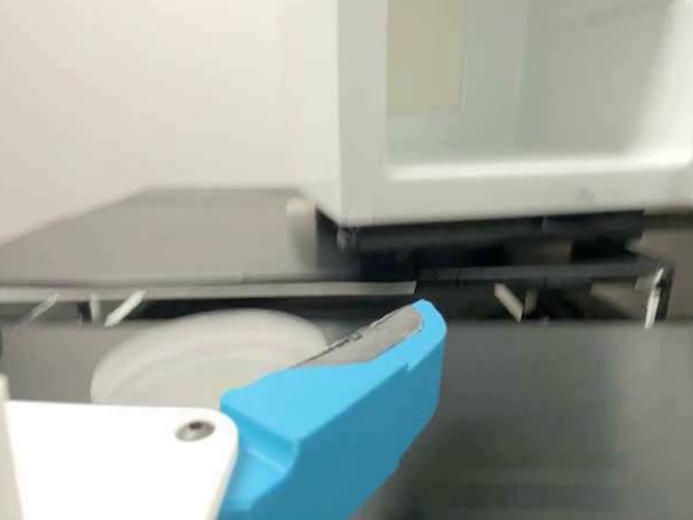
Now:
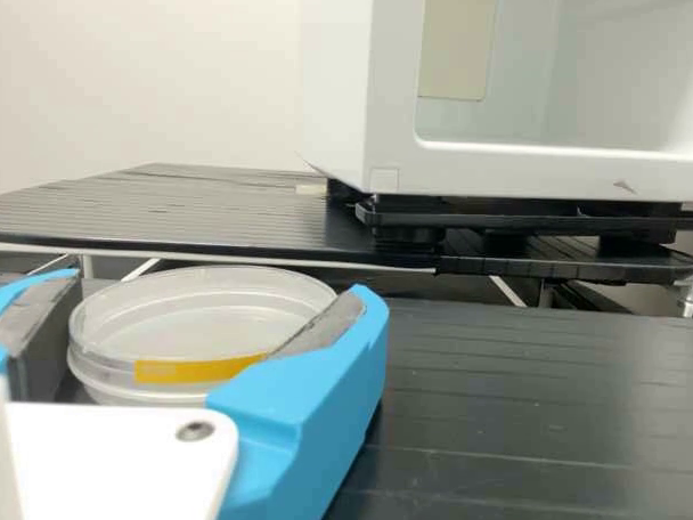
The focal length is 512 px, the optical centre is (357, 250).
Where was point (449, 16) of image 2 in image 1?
[419, 110]
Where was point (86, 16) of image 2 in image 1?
[92, 125]
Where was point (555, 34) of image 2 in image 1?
[517, 118]
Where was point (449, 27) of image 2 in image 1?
[420, 120]
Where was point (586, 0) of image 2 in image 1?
[540, 88]
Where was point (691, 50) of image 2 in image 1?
[633, 133]
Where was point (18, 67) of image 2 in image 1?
[30, 174]
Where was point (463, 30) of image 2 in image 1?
[433, 121]
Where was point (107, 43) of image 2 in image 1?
[113, 148]
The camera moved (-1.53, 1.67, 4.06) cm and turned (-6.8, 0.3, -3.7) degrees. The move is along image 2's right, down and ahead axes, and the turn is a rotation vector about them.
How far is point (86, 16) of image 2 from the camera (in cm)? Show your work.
Match in image 1: (92, 125)
Lens distortion: small
Without the rotation = (92, 125) rotated by (6.8, -0.3, 3.7) degrees = (89, 40)
Disparity in y = 40 − 16 = 24 px
Pixels from centre = 40 − 250 = -210 px
Depth = (focal length × move down − pixels from centre × move ahead) ÷ disparity = (512 × 1.67 − (-210) × 4.06) ÷ 24 = (855.04 − (-852.6)) ÷ 24 = 1707.64 ÷ 24 = 71.2 cm
